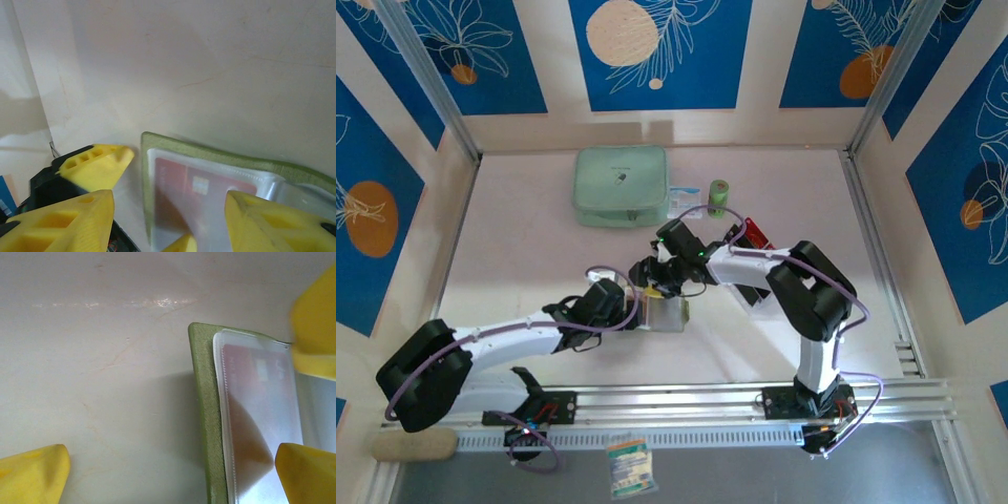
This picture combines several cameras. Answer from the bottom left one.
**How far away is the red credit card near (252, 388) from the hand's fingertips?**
~5.7 centimeters

